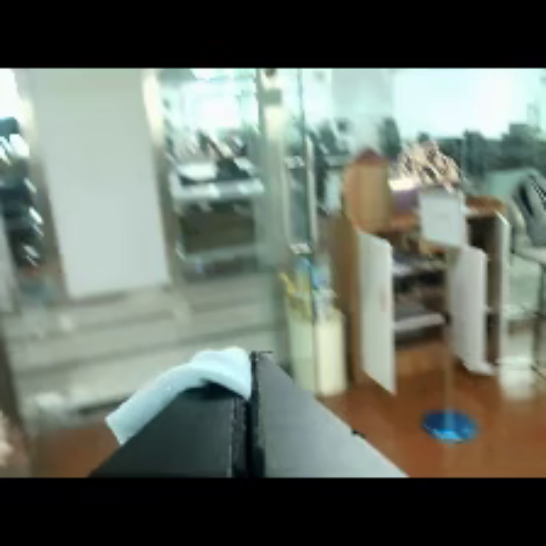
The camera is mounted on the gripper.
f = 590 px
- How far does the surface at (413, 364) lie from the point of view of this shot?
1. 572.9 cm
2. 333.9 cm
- 2.
